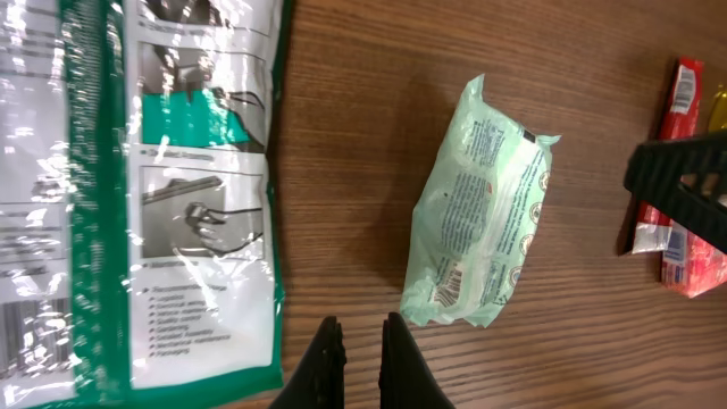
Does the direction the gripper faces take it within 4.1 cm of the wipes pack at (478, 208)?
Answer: no
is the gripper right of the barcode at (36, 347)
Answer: yes
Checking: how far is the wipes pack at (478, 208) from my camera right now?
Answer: Relative to the camera, the wipes pack at (478, 208) sits at a depth of 19.1 cm.
